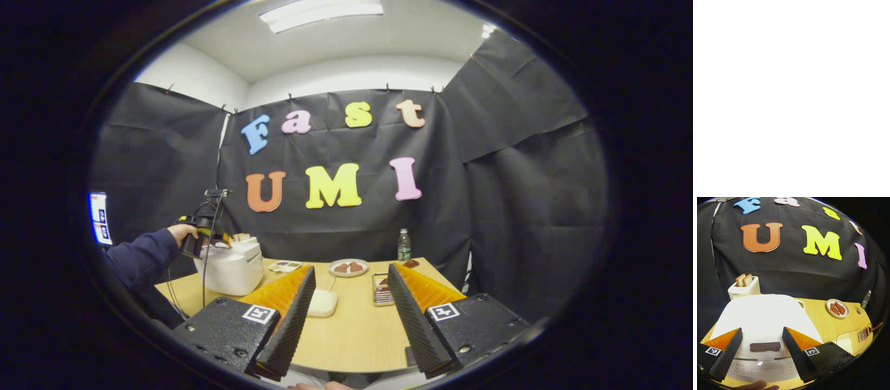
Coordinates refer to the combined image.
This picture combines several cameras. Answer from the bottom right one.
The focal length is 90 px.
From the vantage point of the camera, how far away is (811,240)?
550mm

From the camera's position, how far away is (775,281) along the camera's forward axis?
689mm

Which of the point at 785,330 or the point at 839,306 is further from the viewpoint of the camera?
the point at 839,306

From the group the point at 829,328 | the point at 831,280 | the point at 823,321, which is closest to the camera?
the point at 829,328

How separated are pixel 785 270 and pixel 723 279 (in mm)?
547

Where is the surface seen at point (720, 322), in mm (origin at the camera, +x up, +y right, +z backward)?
(-79, -161, -132)

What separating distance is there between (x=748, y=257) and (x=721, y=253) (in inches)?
9.56

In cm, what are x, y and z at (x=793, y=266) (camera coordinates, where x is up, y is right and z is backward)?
(23.7, 1.1, -64.4)

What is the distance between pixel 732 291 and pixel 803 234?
67.3 centimetres

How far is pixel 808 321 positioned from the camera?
198mm

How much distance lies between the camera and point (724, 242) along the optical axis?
1.278ft

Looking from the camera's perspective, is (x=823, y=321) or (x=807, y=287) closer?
(x=823, y=321)

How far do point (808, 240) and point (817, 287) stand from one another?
46.2 centimetres

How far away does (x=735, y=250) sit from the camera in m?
0.464

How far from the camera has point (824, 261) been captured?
650 mm

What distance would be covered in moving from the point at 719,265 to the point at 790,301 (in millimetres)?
686

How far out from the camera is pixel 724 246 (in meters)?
0.408

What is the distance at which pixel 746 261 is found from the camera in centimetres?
54.4

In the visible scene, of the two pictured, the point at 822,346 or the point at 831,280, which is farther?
the point at 831,280

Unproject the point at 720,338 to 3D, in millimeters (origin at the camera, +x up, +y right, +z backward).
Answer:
(-73, -92, -69)

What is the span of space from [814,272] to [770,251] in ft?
1.313

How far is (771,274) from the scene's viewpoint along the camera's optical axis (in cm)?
65.0

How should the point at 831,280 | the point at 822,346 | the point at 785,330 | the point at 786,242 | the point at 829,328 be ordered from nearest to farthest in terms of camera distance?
the point at 822,346 < the point at 785,330 < the point at 829,328 < the point at 786,242 < the point at 831,280
